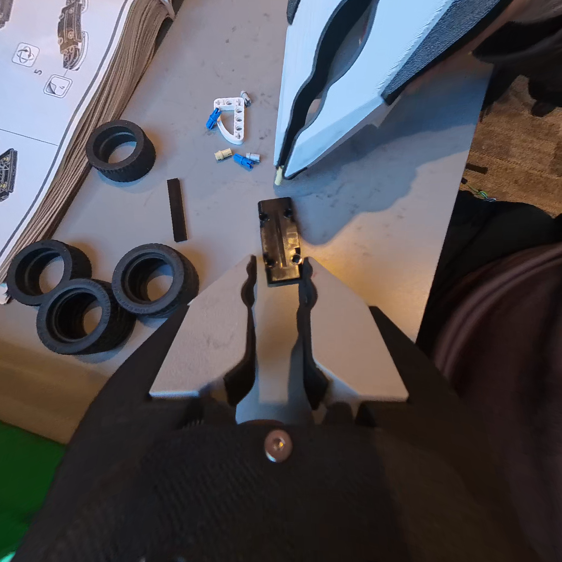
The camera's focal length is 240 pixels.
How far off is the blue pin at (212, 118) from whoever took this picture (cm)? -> About 17.4 cm.
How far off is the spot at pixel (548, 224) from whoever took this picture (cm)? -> About 22.3 cm.
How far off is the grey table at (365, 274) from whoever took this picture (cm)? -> About 15.3 cm.
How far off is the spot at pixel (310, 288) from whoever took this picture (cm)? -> About 10.7 cm.
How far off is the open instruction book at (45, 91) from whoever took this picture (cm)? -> About 16.7 cm.
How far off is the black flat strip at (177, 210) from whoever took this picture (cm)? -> About 16.5 cm.
